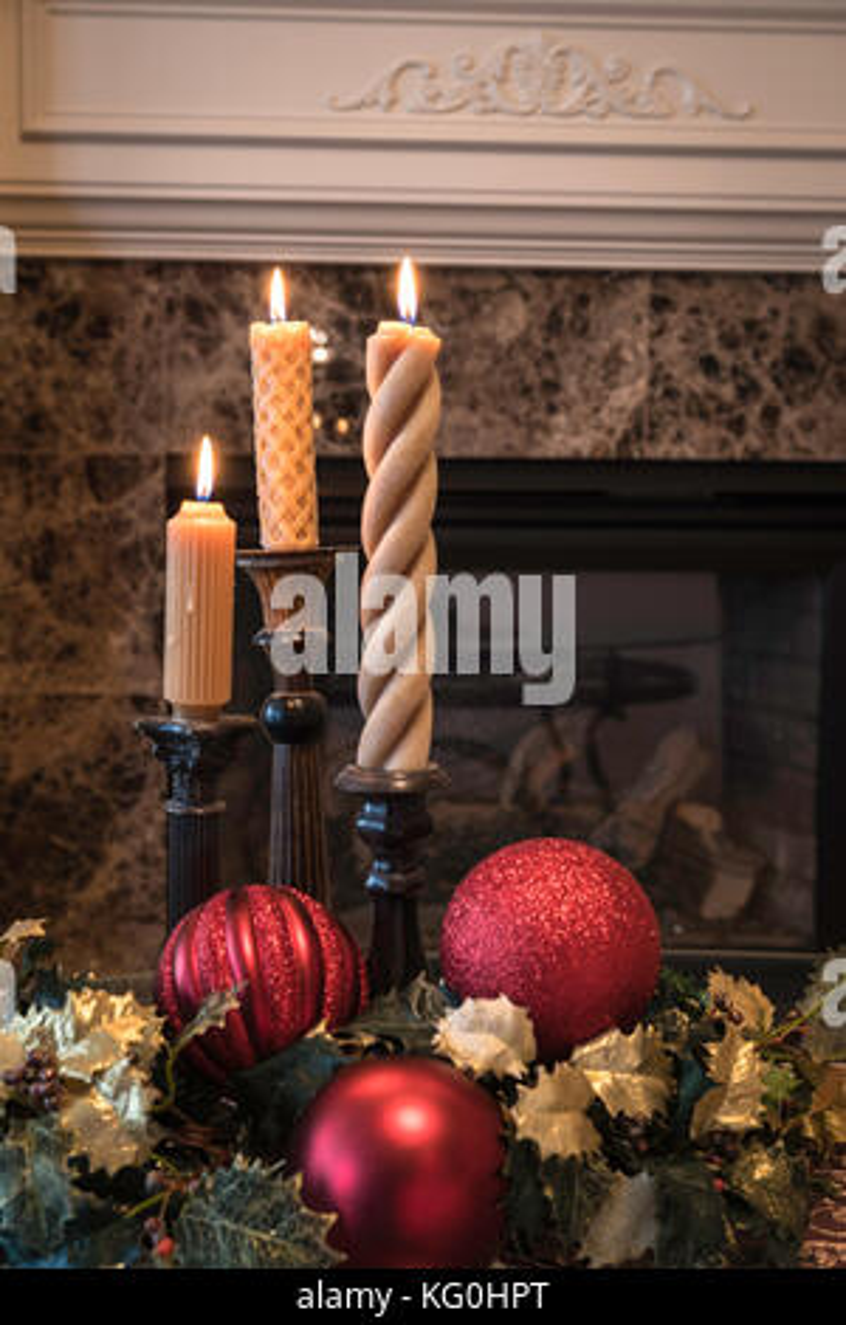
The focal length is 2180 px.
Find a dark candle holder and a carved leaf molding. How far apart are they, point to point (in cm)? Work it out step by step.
Dark candle holder: at (294, 734), depth ≈ 106.1 cm
Carved leaf molding: at (537, 85), depth ≈ 223.4 cm
Offset in the image plane ≈ 65.1 cm
Depth offset = 223.4 - 106.1 = 117.3 cm
Straight-line distance = √(offset in the image plane² + depth offset²) = √(65.1² + 117.3²) = 134.2 cm
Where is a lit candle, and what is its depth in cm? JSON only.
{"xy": [399, 537], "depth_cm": 98.0}
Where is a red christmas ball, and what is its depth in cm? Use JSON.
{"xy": [554, 940], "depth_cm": 96.1}
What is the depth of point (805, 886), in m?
2.551
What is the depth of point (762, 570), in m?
2.447
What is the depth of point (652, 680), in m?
2.519
